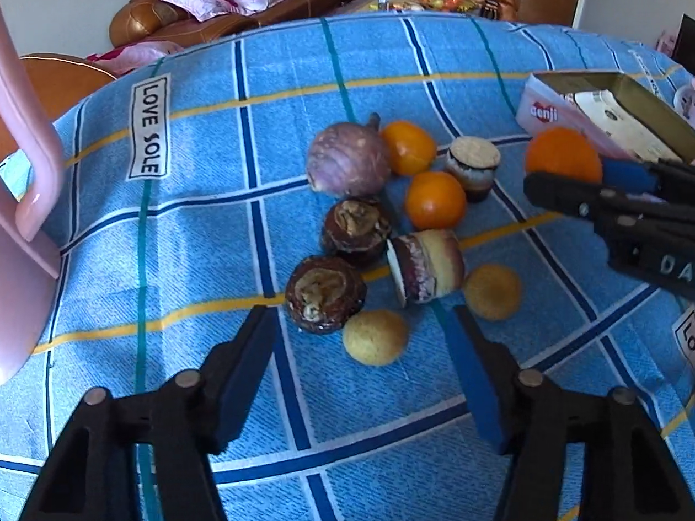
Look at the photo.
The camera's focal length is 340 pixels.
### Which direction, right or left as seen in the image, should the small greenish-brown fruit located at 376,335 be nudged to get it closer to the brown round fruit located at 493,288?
right

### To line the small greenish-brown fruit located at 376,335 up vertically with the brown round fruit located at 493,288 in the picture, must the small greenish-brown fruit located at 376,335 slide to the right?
yes

